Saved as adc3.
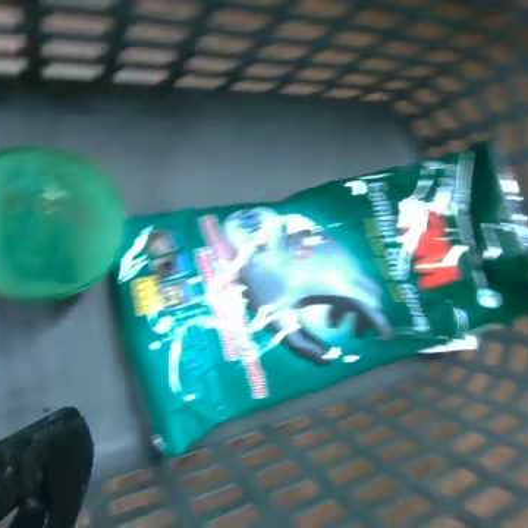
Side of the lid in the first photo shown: left.
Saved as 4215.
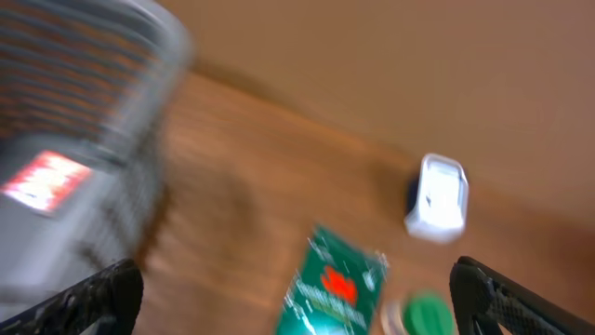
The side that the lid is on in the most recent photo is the right.
